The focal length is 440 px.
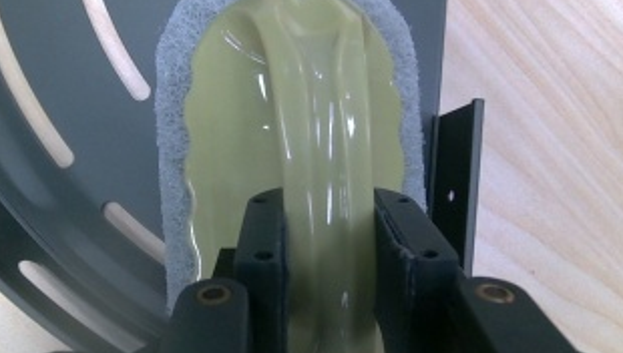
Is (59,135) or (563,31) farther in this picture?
(563,31)

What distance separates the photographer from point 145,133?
0.17m

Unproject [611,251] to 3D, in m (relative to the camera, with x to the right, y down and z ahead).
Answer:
(0.129, 0.033, 0.193)

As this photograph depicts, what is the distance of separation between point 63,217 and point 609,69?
23.4 centimetres

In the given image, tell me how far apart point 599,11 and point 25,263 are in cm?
25.7

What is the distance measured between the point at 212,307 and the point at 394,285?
0.113ft

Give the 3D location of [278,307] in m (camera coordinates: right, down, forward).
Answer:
(-0.006, 0.023, 0.076)

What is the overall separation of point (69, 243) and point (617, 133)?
0.23 m

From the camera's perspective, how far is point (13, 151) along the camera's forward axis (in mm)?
167

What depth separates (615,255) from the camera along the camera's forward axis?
193 millimetres

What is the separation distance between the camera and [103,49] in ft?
0.56

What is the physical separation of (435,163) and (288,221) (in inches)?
4.17

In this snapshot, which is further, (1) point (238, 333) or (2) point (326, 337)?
(2) point (326, 337)

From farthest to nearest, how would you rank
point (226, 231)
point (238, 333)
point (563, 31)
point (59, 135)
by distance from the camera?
point (563, 31) → point (59, 135) → point (226, 231) → point (238, 333)

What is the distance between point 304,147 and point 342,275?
0.091 ft

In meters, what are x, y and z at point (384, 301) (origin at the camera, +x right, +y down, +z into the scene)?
(0.015, 0.025, 0.087)

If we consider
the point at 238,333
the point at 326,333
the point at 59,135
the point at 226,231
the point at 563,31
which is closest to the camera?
the point at 238,333

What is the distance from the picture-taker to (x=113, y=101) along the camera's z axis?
17.1cm

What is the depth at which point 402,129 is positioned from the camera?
0.13 m

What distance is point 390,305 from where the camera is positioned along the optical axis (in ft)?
0.28

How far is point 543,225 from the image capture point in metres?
0.19

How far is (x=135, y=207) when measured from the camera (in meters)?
0.17
